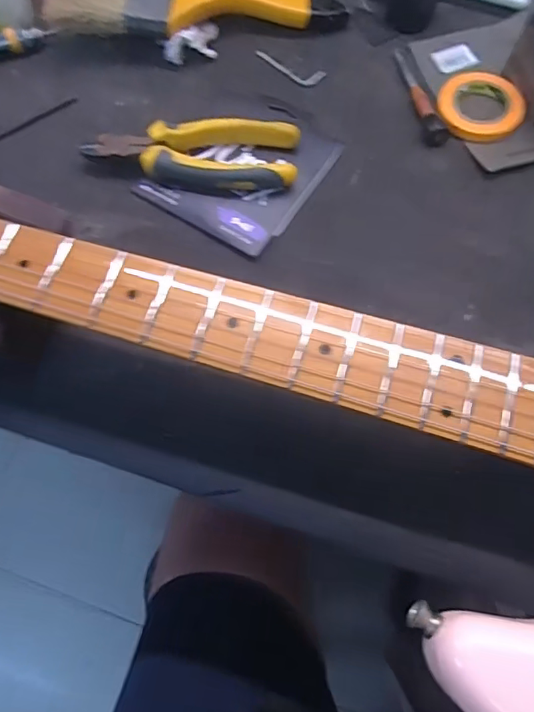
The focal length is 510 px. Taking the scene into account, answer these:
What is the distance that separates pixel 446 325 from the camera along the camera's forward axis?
0.326 m

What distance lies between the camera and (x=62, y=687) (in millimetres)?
925

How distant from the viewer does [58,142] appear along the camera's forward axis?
0.388 metres

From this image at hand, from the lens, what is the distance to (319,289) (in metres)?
0.334

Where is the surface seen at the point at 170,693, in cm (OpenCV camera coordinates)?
(-9.2, 32.0, 48.5)

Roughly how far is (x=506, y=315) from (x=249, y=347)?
0.592 ft

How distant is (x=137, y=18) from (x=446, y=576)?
17.24 inches

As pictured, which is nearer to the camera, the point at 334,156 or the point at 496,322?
the point at 496,322

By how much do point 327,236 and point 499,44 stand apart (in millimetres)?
226

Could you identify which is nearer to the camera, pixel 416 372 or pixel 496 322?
pixel 416 372

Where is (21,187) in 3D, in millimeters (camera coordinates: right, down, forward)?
(-175, -121, 366)

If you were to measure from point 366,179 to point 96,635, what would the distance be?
0.964 metres

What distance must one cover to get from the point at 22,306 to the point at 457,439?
0.738 feet

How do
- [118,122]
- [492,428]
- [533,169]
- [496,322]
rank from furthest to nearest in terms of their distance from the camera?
[118,122], [533,169], [496,322], [492,428]

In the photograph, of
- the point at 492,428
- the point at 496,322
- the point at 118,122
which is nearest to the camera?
the point at 492,428

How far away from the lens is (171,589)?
1.725 ft

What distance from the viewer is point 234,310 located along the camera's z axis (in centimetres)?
25.9

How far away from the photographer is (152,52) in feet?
1.346

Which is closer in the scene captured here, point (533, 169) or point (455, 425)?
point (455, 425)

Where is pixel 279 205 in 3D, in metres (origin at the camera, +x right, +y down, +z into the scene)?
(0.009, -0.106, 0.359)

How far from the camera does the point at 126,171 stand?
0.367 meters

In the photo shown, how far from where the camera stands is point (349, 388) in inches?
9.69

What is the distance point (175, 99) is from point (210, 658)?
511mm
